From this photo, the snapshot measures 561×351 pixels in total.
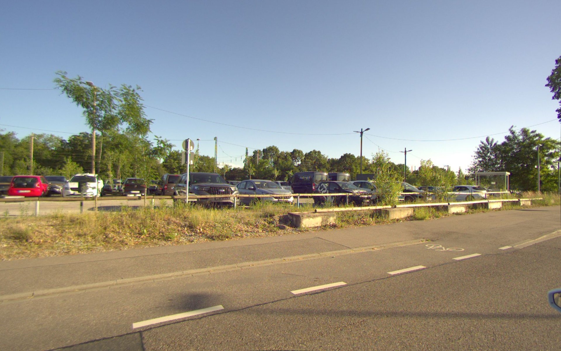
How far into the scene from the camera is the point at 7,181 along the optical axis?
20.7 m

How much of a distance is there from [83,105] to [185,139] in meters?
3.06

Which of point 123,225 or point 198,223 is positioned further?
point 198,223

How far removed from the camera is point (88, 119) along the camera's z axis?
8682 millimetres

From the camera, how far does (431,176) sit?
58.6 feet

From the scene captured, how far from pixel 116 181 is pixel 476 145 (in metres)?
34.6

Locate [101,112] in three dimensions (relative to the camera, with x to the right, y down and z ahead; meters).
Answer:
(-5.54, -1.91, 8.79)

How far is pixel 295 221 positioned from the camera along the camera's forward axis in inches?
374

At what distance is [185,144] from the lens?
395 inches

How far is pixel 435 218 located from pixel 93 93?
40.6 feet

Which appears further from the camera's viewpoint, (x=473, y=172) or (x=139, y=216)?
(x=473, y=172)

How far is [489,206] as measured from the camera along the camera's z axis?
608 inches

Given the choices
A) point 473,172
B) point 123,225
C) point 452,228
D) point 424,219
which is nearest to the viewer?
point 123,225

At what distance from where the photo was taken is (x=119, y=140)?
8.36 meters

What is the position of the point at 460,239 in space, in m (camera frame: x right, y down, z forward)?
(4.95, 1.64, 8.01)

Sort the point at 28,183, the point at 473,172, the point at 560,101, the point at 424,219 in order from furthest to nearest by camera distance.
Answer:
the point at 560,101, the point at 473,172, the point at 28,183, the point at 424,219

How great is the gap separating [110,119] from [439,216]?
41.1 feet

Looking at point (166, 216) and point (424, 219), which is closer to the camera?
point (166, 216)

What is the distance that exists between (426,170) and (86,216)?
56.5ft

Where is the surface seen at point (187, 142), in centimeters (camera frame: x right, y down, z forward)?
(-335, -117, 1013)

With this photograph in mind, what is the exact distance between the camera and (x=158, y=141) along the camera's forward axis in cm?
919

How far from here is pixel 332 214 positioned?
10.1 meters

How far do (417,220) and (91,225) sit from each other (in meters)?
10.5
